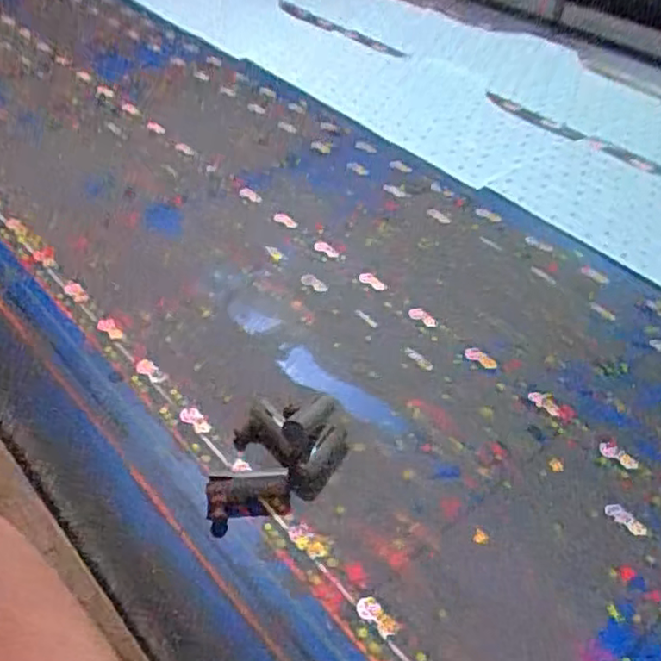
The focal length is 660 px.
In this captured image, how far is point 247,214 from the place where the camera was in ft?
2.63

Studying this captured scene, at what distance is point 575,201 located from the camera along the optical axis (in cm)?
82.9

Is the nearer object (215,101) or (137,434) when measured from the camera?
(137,434)

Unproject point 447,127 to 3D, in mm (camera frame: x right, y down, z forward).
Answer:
(166, -288, 931)

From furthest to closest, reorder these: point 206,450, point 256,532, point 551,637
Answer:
1. point 206,450
2. point 256,532
3. point 551,637

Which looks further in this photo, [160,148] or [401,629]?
[160,148]

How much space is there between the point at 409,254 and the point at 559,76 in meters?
0.53

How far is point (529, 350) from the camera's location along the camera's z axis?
0.65 m

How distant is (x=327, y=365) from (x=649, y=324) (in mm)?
343

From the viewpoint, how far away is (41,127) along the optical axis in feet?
3.20

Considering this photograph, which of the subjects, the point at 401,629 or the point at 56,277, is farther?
the point at 56,277

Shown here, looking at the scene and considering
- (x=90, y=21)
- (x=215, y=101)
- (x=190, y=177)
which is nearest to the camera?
(x=190, y=177)

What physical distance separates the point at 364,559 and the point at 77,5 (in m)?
1.21

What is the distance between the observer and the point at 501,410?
1.950ft

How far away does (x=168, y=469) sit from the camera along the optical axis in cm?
54.7

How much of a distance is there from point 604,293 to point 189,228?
1.564ft

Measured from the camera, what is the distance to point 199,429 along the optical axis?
572 mm

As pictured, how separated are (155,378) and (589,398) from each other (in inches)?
15.87

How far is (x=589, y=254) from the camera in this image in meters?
0.76

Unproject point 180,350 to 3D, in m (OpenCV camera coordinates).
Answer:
(-0.145, 0.019, 0.641)

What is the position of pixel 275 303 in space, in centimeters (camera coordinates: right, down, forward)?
(-5.7, -2.8, 68.0)

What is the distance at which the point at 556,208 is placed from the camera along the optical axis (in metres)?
0.82

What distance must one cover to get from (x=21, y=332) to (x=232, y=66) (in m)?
0.59
